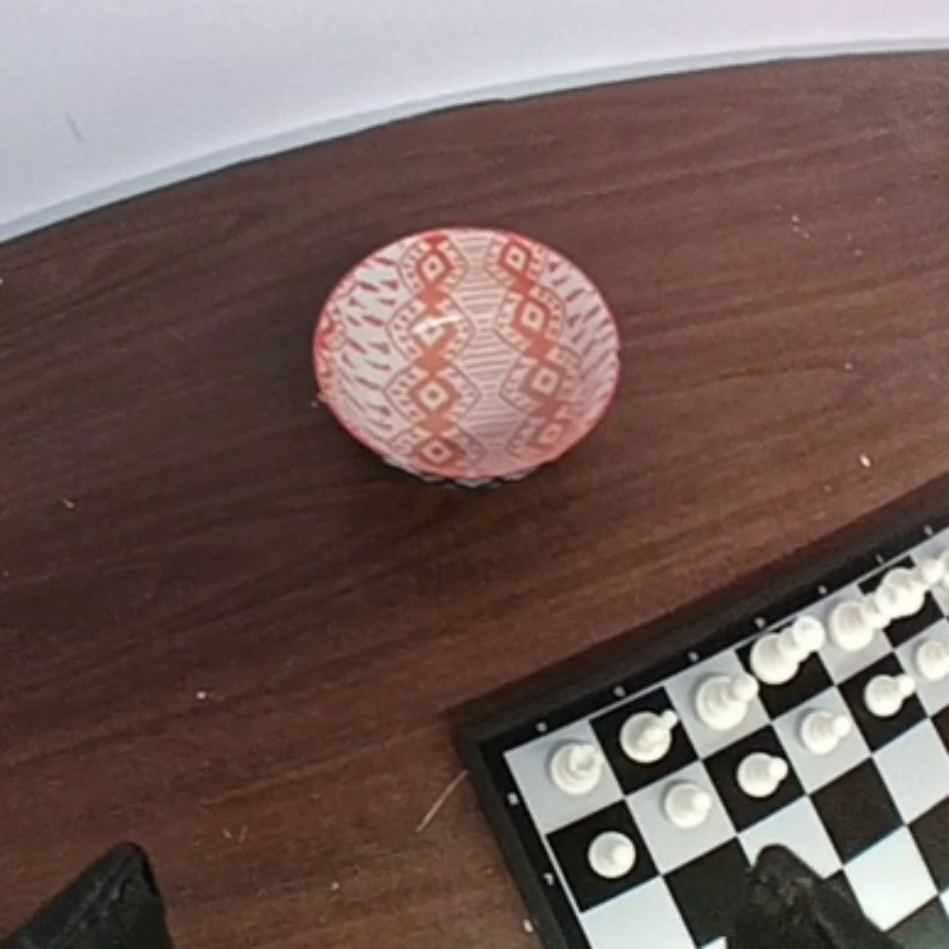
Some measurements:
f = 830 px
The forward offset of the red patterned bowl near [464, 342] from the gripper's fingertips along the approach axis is 29 centimetres.
